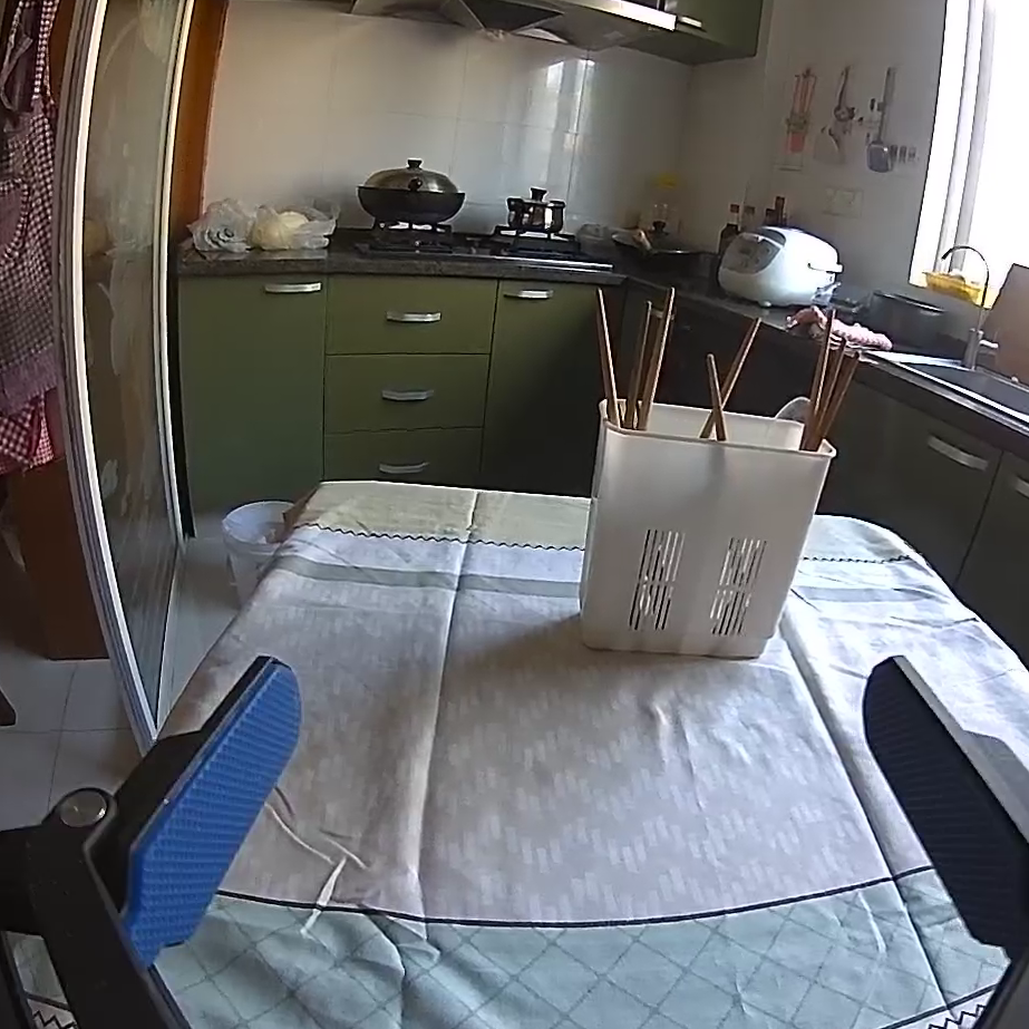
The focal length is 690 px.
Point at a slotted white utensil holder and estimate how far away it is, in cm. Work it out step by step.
Position in the image: (699, 526)
Endpoints: (590, 521), (803, 544)
Span in the image = sqrt((803 - 590)^2 + (544 - 521)^2) = 214 px
Physical span ≈ 13.6 cm
Depth = focal length * physical span / span in the image = 690 * 13.6 / 214 = 43.9 cm
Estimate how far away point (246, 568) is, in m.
1.468
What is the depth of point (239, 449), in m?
1.704
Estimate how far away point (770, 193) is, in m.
2.089
